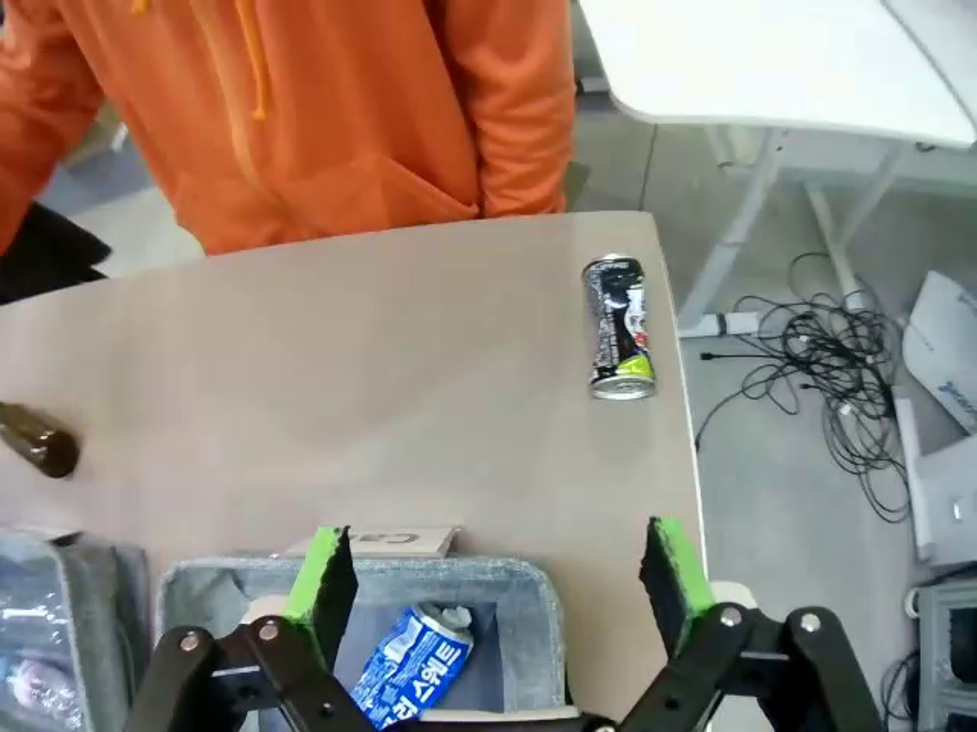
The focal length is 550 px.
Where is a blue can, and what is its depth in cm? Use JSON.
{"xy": [409, 658], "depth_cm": 34.0}
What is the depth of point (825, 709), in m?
0.071
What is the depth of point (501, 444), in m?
0.434
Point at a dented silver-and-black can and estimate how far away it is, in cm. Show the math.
Position in the image: (619, 328)
Edge pixels: (614, 255), (624, 399)
Span in the image = √((624 − 614)² + (399 − 255)²) = 144 px
True span ≈ 11.6 cm
Distance = focal length × true span / span in the image = 550 × 11.6 / 144 = 44.3 cm
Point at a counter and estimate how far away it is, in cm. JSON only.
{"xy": [335, 397], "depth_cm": 46.2}
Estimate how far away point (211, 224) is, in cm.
52.9
